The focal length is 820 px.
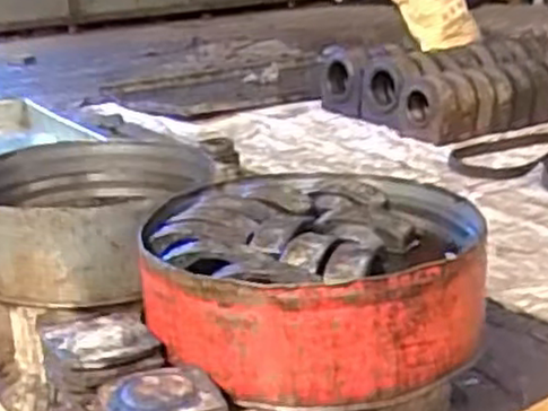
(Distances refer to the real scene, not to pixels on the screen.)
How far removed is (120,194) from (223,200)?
0.623 metres

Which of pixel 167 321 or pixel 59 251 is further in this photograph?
pixel 59 251

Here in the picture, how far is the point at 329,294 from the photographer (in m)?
1.191

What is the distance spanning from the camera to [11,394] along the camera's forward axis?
65.23 inches

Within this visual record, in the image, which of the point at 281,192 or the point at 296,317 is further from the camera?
the point at 281,192

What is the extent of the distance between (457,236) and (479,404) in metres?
0.381

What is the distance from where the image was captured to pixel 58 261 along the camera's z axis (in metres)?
1.598

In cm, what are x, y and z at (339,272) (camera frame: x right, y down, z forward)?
(10.1, 10.6, 130.1)

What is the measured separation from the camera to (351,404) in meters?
1.254

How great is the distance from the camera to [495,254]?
246.2cm

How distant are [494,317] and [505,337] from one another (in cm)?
8.8

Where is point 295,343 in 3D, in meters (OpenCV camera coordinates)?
(0.031, 0.203, 1.206)

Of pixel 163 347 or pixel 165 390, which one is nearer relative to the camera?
pixel 165 390

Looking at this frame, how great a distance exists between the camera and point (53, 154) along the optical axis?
6.943 ft

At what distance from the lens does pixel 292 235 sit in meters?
1.447

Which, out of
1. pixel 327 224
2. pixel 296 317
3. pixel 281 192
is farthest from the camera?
pixel 281 192

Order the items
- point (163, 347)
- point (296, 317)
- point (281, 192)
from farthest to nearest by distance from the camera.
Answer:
1. point (281, 192)
2. point (163, 347)
3. point (296, 317)

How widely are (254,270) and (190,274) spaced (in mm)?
99

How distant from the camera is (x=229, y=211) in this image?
5.071 feet

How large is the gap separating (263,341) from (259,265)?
0.125 m

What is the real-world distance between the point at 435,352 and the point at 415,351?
0.051m

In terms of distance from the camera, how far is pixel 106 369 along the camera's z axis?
49.59 inches

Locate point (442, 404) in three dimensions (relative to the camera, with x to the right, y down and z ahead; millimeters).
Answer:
(332, 397, 1658)
